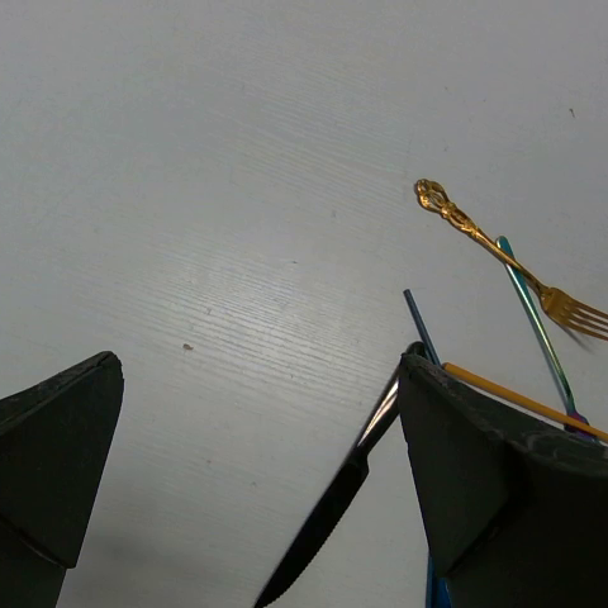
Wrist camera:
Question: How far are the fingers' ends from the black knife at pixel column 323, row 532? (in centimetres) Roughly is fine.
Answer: roughly 24 cm

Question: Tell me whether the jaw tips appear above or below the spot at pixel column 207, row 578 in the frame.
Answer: above

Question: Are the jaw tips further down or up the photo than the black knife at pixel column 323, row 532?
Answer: up

